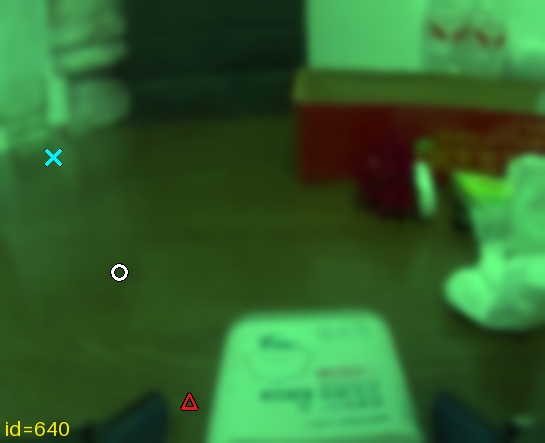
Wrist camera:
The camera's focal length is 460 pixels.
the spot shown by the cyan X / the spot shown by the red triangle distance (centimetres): 47.9
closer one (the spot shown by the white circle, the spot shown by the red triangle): spot shown by the red triangle
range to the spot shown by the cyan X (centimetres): 55.3
